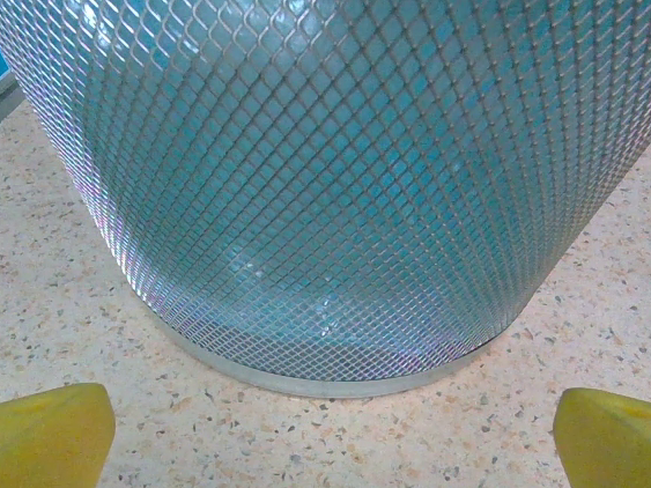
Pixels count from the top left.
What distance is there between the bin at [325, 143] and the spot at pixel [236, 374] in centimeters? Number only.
12.1
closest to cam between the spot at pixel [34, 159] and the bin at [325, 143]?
bin at [325, 143]
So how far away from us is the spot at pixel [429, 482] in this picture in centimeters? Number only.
15.7
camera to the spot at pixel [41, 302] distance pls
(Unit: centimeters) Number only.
20.1
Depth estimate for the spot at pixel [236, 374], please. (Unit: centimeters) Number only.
17.8
